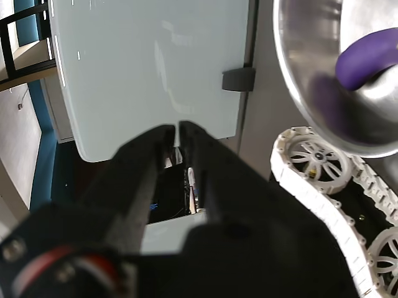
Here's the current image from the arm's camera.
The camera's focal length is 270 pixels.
Query: Depth to the spot at (242, 81), please.
A) 76.5 cm
B) 51.1 cm
C) 34.1 cm
Result: B
Query: Give the depth of the pan at (299, 68) relative to the camera.
A) 26.9 cm
B) 52.0 cm
Result: A
Query: Distance of the spot at (327, 94) from the lens?
A) 55.5 cm
B) 116.5 cm
C) 26.4 cm
D) 244.7 cm
Result: C
Query: Compute the depth of the spot at (285, 57) in camera coordinates.
A) 47.3 cm
B) 26.9 cm
Result: B
Query: How far do you reckon the pan at (299, 68) is from the spot at (298, 33)?
A) 1.3 cm
B) 2.4 cm
C) 4.4 cm
Result: C
Query: I'd like to know the distance between the spot at (285, 57) and the spot at (316, 84).
A) 1.2 cm
B) 0.6 cm
C) 2.4 cm
D) 4.7 cm
Result: D
Query: What's the distance to the spot at (282, 30) from the camera position?
A) 26.3 cm
B) 78.0 cm
C) 15.3 cm
D) 45.3 cm
Result: A
Query: Give me the depth of the spot at (296, 38).
A) 57.3 cm
B) 26.6 cm
C) 267.3 cm
D) 123.8 cm
Result: B
